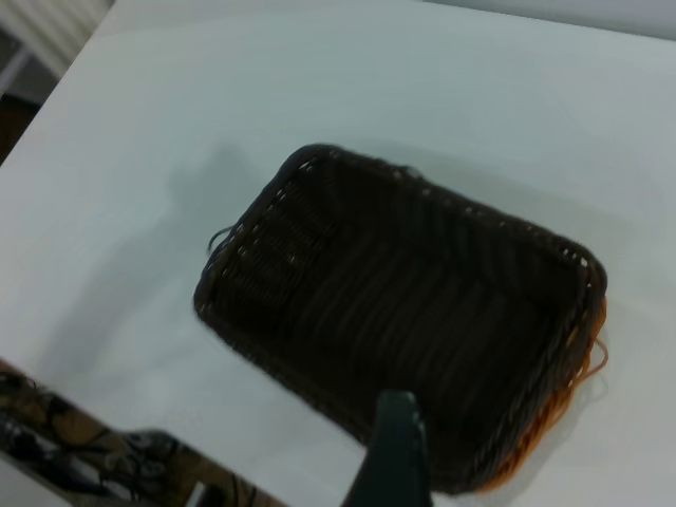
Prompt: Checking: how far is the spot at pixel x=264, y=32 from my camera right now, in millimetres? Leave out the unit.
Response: 869

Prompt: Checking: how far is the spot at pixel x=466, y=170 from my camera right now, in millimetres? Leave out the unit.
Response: 686

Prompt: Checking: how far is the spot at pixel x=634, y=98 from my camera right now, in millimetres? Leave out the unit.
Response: 662

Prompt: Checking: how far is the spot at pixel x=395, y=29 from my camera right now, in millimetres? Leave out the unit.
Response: 798

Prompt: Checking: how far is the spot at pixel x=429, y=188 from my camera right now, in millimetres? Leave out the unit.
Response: 536

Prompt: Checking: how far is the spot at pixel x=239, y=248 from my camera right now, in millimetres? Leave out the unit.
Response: 588

